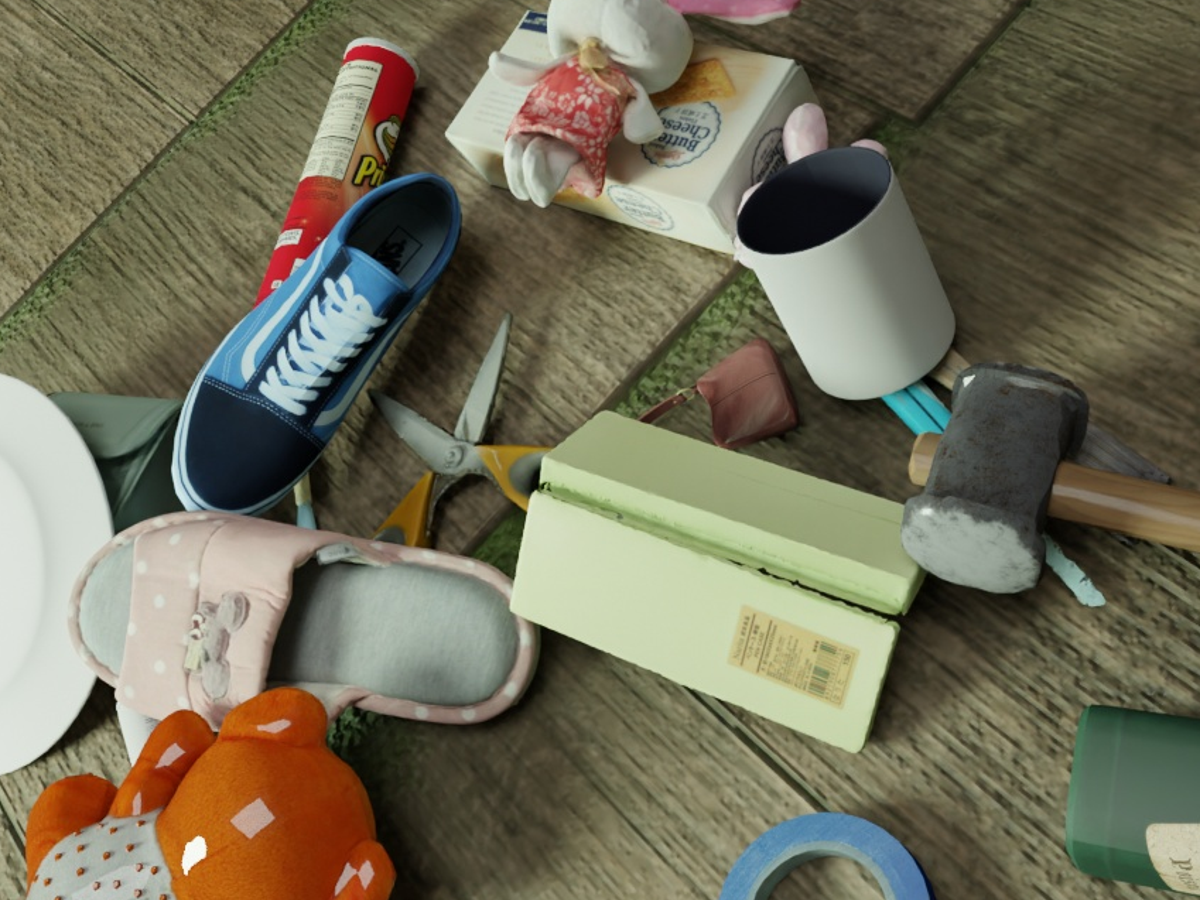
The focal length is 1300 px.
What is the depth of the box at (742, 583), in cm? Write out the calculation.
Opposite edges: (526, 506), (897, 638)
True size across the view ≈ 18.4 cm
Apparent size = sqrt((897 - 526)^2 + (638 - 506)^2) = 394 px
Depth = focal length * true size / apparent size = 1300 * 18.4 / 394 = 60.7 cm
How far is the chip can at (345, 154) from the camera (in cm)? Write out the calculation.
Opposite edges: (359, 38), (265, 298)
True size across the view ≈ 18.3 cm
Apparent size = sqrt((359 - 265)^2 + (298 - 38)^2) = 276 px
Depth = focal length * true size / apparent size = 1300 * 18.3 / 276 = 86.2 cm
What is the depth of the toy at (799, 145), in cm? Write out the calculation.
Opposite edges: (735, 259), (876, 141)
True size across the view ≈ 10.1 cm
Apparent size = sqrt((876 - 735)^2 + (259 - 141)^2) = 184 px
Depth = focal length * true size / apparent size = 1300 * 10.1 / 184 = 71.4 cm
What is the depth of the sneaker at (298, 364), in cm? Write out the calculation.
Opposite edges: (420, 174), (196, 510)
True size across the view ≈ 23.1 cm
Apparent size = sqrt((420 - 196)^2 + (510 - 174)^2) = 404 px
Depth = focal length * true size / apparent size = 1300 * 23.1 / 404 = 74.3 cm
